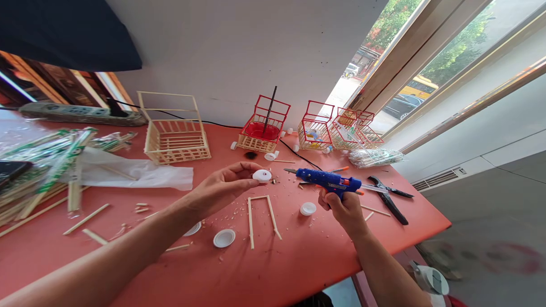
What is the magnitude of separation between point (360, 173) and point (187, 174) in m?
0.49

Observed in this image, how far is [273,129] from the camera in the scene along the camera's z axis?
0.46 metres

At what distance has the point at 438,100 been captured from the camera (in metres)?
0.69

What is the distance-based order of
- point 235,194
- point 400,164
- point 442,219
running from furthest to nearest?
point 400,164 > point 442,219 > point 235,194

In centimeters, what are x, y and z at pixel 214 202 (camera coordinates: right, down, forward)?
(-8.5, 9.9, 23.9)

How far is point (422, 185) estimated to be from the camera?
0.47 meters

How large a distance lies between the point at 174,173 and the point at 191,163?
0.187 feet

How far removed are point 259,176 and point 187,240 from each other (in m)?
0.18

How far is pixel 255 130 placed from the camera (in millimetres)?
463

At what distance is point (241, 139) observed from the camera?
418mm

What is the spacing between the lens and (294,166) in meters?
0.43

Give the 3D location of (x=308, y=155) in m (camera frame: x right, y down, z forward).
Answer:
(0.123, 0.009, 0.482)

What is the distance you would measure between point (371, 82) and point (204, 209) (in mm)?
662

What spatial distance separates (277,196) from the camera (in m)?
0.35

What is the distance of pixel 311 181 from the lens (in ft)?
0.72

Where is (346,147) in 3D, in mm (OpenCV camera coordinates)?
(279, -32, 505)

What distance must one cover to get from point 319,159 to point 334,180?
11.05 inches

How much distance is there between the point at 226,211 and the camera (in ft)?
1.01

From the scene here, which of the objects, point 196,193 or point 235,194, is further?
point 235,194

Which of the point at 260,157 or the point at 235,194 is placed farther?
the point at 260,157

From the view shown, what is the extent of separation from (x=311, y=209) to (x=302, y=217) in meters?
0.03

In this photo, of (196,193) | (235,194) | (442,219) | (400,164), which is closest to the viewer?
(196,193)

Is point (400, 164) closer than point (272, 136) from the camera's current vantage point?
No
